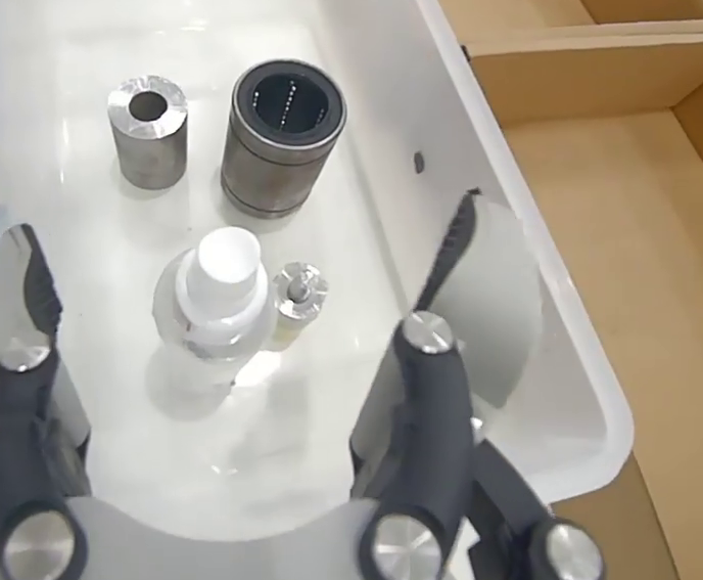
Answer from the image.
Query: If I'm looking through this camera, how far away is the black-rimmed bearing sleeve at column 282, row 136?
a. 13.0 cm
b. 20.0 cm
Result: b.
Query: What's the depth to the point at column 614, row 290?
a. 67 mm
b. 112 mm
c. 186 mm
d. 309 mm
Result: d.
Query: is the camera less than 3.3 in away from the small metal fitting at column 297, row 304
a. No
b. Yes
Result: a.
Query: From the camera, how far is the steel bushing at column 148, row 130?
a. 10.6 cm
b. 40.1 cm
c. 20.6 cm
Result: c.
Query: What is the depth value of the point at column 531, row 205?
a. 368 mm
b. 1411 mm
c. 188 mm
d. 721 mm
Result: c.
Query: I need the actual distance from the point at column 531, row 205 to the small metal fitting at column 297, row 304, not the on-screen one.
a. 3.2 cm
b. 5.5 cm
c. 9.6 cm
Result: c.
